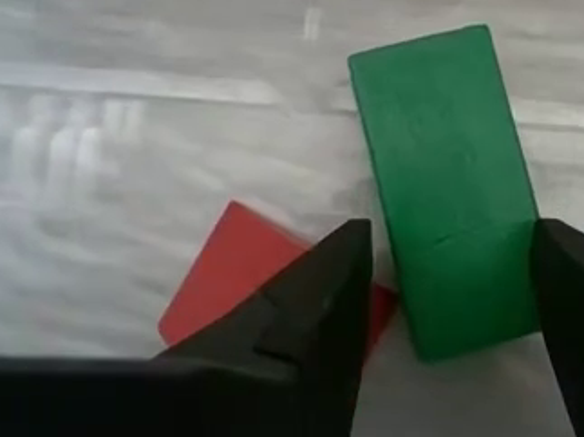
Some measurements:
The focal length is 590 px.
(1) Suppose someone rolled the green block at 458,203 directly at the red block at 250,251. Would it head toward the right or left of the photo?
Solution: left
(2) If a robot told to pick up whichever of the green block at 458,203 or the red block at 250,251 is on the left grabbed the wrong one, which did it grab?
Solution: the green block
